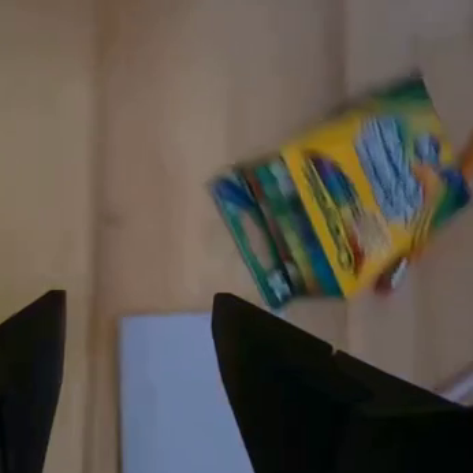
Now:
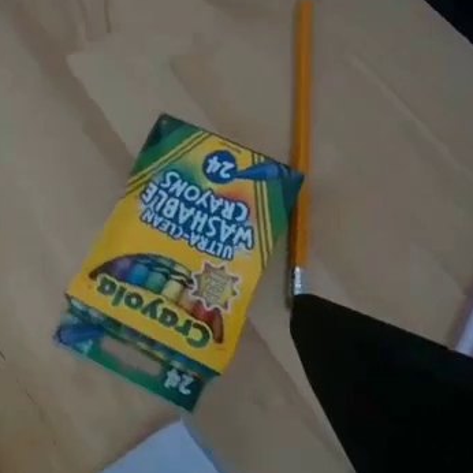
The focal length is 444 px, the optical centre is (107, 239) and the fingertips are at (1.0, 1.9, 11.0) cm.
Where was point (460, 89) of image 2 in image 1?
out of view
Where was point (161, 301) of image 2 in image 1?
[336, 214]
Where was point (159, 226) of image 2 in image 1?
[360, 156]
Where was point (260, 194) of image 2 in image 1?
[437, 190]
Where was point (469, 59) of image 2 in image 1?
out of view
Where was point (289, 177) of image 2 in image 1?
[463, 190]
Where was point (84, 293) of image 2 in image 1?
[293, 164]
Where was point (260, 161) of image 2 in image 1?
[454, 165]
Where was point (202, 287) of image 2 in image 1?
[364, 226]
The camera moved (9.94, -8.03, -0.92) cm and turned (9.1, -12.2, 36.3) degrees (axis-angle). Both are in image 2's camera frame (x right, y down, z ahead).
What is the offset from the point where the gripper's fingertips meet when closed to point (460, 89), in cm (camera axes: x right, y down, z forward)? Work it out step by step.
Match in image 1: out of view, so can't triangulate
Depth ~ 24.0 cm
Right of the camera ~ 19.3 cm
Down from the camera ~ -8.2 cm
Offset = (right, down, depth) - fingertips = (19.3, -8.2, 24.0) - (1.0, 1.9, 11.0) = (18.3, -10.1, 13.0) cm
Is that point where the fingertips would close? no
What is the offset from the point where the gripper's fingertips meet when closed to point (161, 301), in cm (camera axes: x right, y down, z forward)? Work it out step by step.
Match in image 1: (336, 214)
Lens distortion: small
Without the rotation = (336, 214) rotated by (-9.1, 12.2, -36.3) degrees = (411, 105)
Shift in x = 411 - 161 = 250 px
Pixels from centre = 411 - 107 = 304 px
Depth = (focal length * move right - pixels from centre * move ahead) / shift = (444 * 9.94 - 304 * (-0.92)) / 250 = (4413.36 - (-279.68)) / 250 = 4693.04 / 250 = 18.8 cm
Right of the camera = (x - centre x) * depth / focal length = (161 - 107) * 18.8 / 444 = 2.3 cm
Down from the camera = (y - centre y) * depth / focal length = (301 - 239) * 18.8 / 444 = 2.6 cm
Offset = (right, down, depth) - fingertips = (2.3, 2.6, 18.8) - (1.0, 1.9, 11.0) = (1.3, 0.7, 7.8) cm
Is that point where the fingertips would close? no
